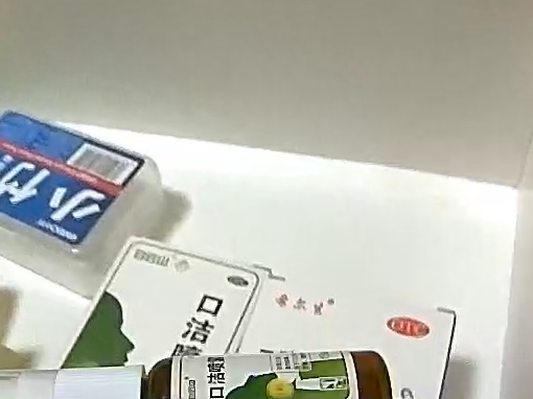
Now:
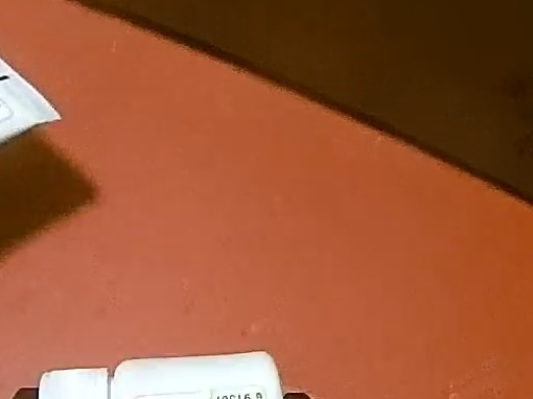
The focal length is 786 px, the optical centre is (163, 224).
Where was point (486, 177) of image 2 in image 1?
out of view
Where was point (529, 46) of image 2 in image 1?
out of view
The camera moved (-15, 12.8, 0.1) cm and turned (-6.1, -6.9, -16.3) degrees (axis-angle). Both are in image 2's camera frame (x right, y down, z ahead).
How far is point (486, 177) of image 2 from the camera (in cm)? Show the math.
In image 1: out of view, so can't triangulate
Depth by eye ≈ 22.8 cm
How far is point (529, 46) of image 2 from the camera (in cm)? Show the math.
In image 1: out of view, so can't triangulate
Depth by eye ≈ 18.3 cm
